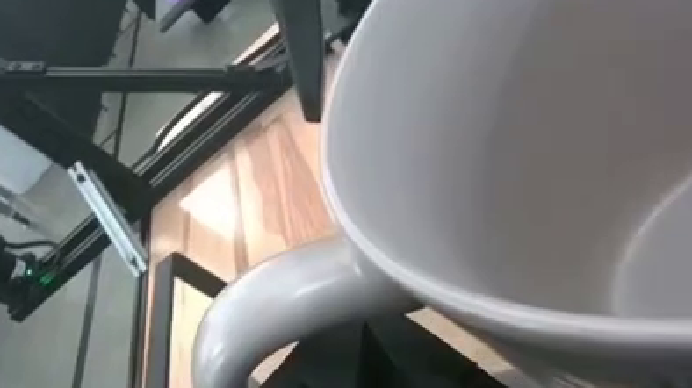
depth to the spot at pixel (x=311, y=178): 52.1 cm
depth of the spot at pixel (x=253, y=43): 80.5 cm
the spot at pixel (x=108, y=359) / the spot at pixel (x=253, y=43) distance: 188.3 cm
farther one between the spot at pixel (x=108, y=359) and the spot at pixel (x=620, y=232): The spot at pixel (x=108, y=359)
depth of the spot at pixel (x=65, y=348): 251.8 cm
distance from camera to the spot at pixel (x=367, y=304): 8.6 cm
